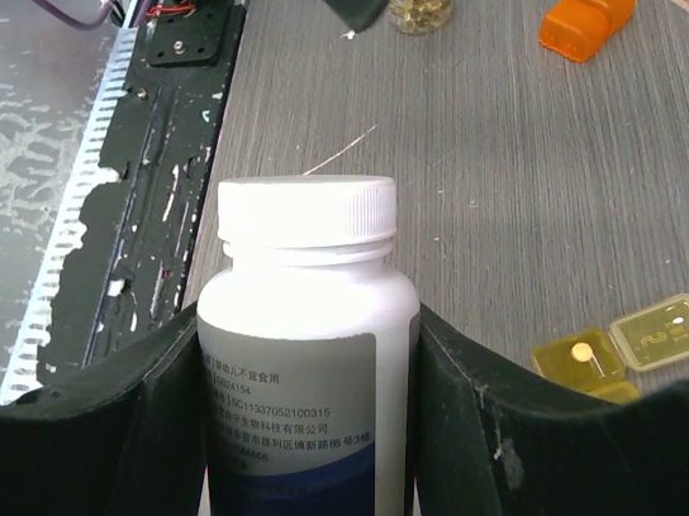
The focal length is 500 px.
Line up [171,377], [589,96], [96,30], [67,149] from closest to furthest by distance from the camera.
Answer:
[171,377]
[589,96]
[67,149]
[96,30]

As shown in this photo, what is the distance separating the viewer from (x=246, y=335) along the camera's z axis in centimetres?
9.3

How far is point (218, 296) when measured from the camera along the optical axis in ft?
0.331

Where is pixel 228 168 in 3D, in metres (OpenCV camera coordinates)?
(-0.090, -0.069, 0.379)

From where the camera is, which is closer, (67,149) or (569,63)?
(569,63)

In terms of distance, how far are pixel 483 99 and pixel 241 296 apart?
31.2cm

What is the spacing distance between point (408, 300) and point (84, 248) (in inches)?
13.66

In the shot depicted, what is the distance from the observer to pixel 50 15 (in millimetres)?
496

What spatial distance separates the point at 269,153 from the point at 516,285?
0.660 ft

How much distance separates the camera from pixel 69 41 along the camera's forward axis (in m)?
0.475

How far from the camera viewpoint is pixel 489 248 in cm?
31.7

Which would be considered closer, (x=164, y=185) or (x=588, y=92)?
(x=588, y=92)

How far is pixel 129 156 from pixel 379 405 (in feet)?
1.223

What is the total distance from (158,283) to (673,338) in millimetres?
313

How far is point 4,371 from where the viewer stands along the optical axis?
1.142ft

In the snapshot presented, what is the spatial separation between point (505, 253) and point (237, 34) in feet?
0.981

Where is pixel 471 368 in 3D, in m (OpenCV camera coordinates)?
(0.023, 0.020, 0.091)

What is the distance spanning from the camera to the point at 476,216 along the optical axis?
0.327 meters

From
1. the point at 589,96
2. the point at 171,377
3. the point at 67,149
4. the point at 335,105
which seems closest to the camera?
the point at 171,377

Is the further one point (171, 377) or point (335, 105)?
point (335, 105)

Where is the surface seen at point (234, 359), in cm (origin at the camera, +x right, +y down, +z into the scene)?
(-2.1, 2.0, 9.5)

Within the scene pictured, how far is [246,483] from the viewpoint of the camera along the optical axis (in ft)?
0.329

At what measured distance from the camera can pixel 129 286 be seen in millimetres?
357
